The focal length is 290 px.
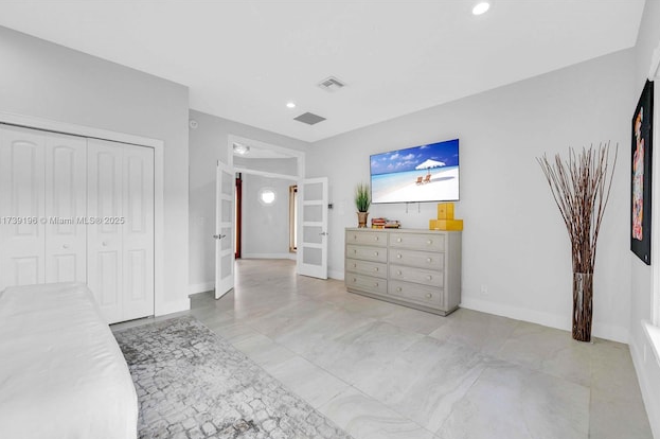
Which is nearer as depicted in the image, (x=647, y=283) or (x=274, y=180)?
(x=647, y=283)

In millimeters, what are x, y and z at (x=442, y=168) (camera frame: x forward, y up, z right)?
(3803, 671, 1472)

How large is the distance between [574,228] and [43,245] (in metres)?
4.87

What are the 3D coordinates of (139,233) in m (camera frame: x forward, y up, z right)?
(3.13, -0.16, -2.07)

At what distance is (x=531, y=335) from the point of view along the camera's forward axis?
280 centimetres

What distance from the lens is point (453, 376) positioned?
6.82 ft

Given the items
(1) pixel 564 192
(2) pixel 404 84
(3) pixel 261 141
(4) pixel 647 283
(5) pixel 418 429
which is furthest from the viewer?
(3) pixel 261 141

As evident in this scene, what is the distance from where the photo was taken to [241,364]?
7.28ft

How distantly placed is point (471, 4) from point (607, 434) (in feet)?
9.09

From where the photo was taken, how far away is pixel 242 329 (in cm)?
291

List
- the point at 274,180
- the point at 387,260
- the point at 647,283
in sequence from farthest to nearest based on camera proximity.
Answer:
the point at 274,180 → the point at 387,260 → the point at 647,283

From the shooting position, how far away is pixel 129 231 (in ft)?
10.1

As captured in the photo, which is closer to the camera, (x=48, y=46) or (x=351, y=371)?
(x=351, y=371)

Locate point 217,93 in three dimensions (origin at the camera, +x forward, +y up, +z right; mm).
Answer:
(3618, 1571, -1406)

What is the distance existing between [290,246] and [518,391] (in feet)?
21.6

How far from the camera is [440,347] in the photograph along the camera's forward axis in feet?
8.38

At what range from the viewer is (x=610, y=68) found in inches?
107

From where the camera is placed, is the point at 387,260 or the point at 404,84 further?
the point at 387,260

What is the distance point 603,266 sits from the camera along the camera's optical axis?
2.73 meters

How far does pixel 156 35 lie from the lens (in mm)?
2485

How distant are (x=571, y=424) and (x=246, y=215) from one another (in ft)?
25.0

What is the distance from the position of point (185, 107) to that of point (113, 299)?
226 cm

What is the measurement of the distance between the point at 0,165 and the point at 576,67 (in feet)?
17.4
